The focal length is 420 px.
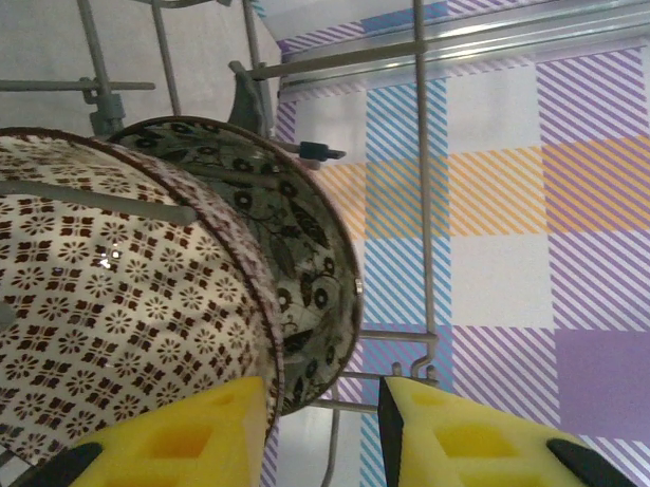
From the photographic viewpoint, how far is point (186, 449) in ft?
0.23

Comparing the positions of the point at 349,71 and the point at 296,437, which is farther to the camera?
the point at 349,71

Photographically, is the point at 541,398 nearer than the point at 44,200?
No

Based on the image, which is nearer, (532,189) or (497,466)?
(497,466)

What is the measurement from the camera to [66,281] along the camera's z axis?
15.4 cm

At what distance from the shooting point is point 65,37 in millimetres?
193

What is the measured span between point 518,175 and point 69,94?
1.245ft

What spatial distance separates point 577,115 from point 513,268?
0.532 feet

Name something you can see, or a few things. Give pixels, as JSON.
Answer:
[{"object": "dark floral bowl", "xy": [300, 253]}]

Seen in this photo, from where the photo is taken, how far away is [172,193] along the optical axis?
0.09 meters

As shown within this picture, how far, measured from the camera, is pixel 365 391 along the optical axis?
0.41 metres

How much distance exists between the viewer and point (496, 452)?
6.8cm

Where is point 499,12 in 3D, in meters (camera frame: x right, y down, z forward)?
(0.174, -0.231, 0.414)

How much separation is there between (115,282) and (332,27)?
1.268 ft

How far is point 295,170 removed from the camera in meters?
0.12

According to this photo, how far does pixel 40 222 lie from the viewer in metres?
0.14

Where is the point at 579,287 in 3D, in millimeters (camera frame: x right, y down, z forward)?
(229, 40, 375)

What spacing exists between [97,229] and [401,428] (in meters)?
0.13
